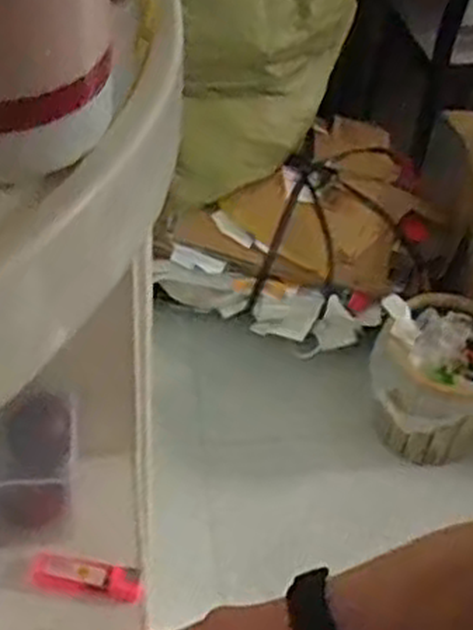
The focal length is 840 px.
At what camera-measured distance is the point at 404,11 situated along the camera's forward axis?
2.053 meters

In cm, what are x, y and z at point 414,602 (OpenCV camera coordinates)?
(9.2, 14.9, 45.3)

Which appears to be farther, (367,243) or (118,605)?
(367,243)

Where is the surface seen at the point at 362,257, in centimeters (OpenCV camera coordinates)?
(27.6, -12.8, 185.8)

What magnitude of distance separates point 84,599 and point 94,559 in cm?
3.4

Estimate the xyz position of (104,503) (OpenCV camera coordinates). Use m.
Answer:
(-0.103, 0.147, 0.660)

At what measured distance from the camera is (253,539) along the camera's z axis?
5.392ft

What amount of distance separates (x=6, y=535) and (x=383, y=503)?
121.2 cm

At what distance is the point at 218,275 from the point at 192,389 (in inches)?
10.15

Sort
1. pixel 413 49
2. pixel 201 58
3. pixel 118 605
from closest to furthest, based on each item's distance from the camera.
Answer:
pixel 118 605
pixel 201 58
pixel 413 49

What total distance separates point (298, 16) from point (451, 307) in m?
0.662

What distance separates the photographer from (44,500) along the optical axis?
63.9 cm

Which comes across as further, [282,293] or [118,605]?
[282,293]

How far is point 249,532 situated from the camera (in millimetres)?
1646

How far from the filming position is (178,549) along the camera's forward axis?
1.611 meters

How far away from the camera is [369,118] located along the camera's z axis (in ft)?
7.443

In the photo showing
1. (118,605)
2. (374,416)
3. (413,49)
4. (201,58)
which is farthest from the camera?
(413,49)

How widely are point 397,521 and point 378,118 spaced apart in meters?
1.104

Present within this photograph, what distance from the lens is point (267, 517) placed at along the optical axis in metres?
1.670

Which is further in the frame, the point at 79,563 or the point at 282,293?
the point at 282,293

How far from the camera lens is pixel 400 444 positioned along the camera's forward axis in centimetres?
173.4

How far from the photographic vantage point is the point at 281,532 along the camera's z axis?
5.429ft

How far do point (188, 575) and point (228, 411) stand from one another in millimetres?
356
